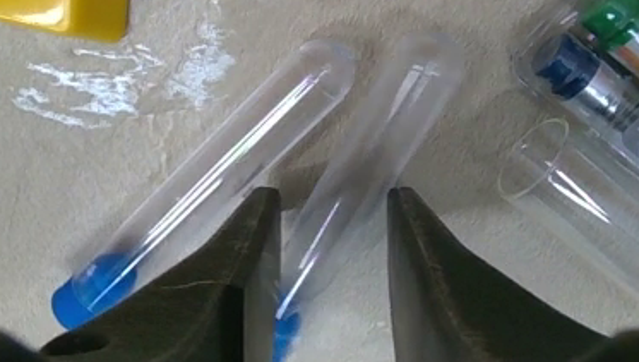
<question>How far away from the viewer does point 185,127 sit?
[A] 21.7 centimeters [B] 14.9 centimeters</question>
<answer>B</answer>
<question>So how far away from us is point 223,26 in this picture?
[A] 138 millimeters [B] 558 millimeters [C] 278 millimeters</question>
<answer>A</answer>
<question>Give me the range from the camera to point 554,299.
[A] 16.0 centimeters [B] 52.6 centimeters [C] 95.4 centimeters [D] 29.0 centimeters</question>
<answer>A</answer>
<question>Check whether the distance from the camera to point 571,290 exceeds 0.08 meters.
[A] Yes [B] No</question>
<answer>A</answer>
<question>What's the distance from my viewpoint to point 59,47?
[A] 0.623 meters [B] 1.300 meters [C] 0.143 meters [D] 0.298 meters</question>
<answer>C</answer>
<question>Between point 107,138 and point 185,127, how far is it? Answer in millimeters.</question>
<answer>17 millimeters.</answer>
